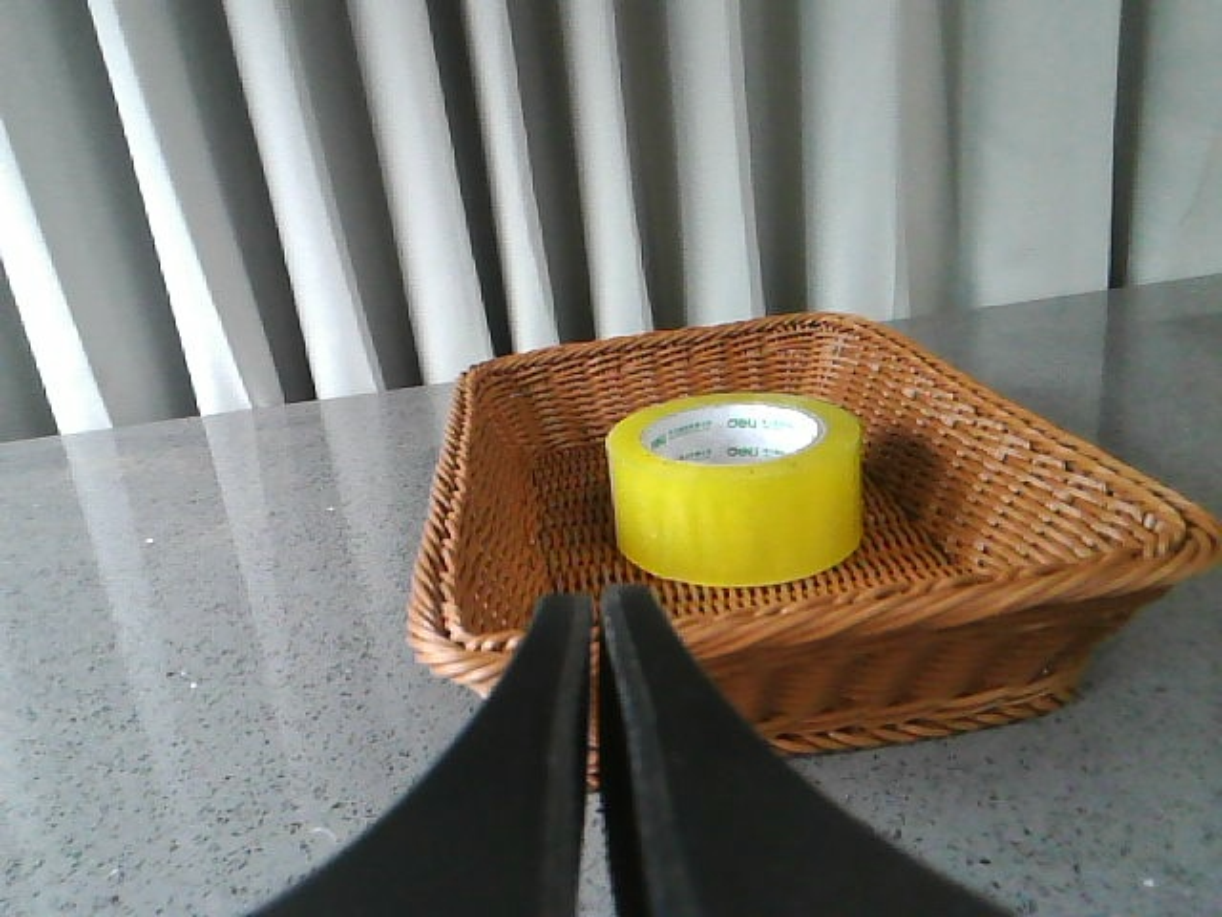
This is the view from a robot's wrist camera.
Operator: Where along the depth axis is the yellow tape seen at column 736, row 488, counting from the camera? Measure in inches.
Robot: 14.5 inches.
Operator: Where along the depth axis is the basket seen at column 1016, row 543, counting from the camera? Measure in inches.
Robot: 14.2 inches.
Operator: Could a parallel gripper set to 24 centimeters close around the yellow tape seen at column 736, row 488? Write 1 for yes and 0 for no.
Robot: 1
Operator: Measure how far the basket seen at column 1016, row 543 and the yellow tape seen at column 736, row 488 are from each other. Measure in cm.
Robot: ~10.8 centimeters
